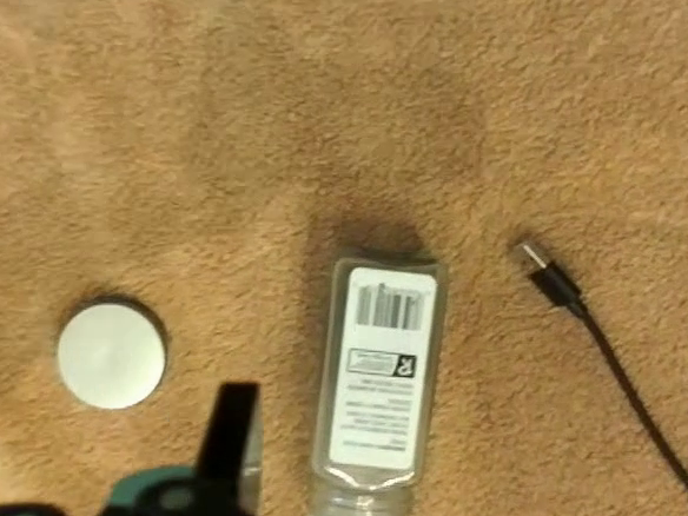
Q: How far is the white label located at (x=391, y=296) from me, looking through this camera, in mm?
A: 304
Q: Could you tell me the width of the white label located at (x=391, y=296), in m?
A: 0.03
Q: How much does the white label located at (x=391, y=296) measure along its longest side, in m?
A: 0.07
